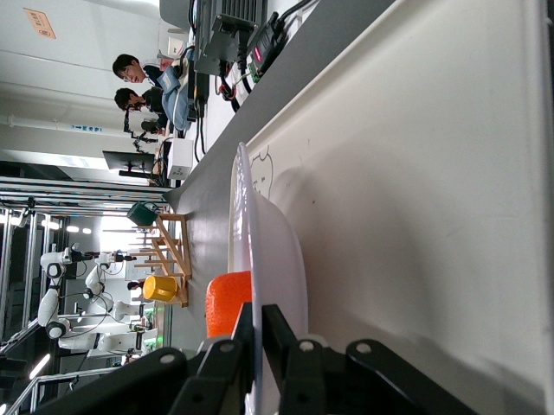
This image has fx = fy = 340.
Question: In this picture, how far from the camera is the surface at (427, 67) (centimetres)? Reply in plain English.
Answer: From where the picture was taken, the surface at (427, 67) is about 15.0cm away.

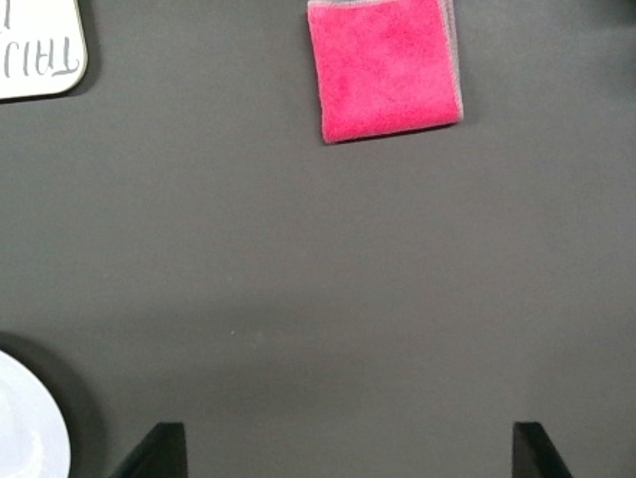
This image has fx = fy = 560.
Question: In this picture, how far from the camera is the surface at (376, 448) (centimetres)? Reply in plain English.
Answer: From where the picture was taken, the surface at (376, 448) is about 54.8cm away.

